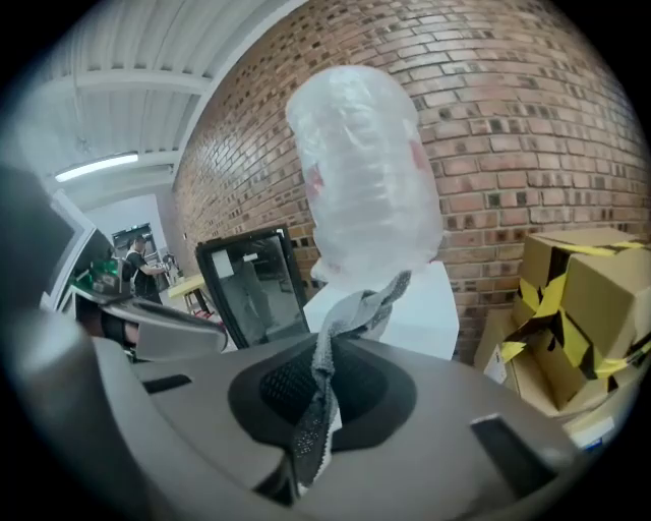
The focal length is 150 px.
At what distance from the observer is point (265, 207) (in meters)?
0.826

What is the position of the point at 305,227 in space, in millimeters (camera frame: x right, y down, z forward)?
(-98, -144, 725)

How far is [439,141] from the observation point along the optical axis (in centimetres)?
34.5

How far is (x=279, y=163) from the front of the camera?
2.230 feet

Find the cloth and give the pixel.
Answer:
(351, 308)

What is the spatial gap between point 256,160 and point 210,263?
0.619 meters

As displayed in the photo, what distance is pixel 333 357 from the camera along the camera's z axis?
9.4cm

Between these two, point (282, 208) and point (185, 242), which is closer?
point (282, 208)

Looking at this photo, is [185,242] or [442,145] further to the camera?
[185,242]

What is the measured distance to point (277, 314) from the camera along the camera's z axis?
0.698 meters

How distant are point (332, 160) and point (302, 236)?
0.557m

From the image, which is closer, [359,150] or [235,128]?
[359,150]

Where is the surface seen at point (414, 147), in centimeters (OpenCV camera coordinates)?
(14.8, -18.5, 20.4)

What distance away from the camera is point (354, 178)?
8.53 inches

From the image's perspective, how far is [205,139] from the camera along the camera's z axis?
1.001 m

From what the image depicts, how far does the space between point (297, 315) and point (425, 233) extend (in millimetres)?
677

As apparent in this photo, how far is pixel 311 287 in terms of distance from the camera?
822 mm

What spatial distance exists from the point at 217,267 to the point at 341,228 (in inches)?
22.14
